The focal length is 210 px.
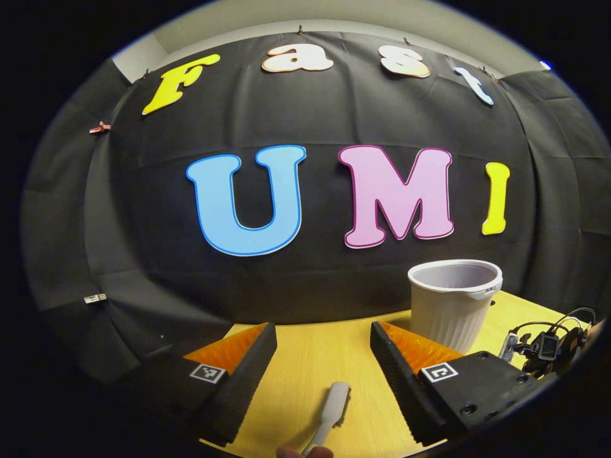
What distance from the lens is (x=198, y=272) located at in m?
0.499

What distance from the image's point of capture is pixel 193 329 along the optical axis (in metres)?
0.501

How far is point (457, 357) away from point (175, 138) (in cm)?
69.5

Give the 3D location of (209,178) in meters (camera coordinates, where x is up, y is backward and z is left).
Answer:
(0.142, -0.452, 0.241)

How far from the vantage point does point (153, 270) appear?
1.603 ft

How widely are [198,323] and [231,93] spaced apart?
773mm

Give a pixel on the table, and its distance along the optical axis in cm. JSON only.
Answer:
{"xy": [310, 362], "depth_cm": 38.0}

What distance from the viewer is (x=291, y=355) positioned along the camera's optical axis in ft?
1.369

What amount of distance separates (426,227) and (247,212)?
46.9 centimetres

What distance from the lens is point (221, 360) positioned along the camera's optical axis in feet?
0.252

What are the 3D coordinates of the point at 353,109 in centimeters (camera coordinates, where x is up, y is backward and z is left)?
(35.9, -43.8, -11.8)

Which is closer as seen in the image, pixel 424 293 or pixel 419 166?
pixel 424 293

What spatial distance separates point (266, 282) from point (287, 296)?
72mm

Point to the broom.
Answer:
(331, 407)

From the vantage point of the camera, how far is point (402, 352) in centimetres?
8.1

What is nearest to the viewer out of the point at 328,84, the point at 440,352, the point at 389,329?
the point at 440,352

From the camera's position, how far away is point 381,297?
0.522 metres

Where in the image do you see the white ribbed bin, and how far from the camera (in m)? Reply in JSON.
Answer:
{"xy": [454, 299], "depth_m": 0.256}

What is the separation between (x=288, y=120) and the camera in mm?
444

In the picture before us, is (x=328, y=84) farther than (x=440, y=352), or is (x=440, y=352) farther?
(x=328, y=84)
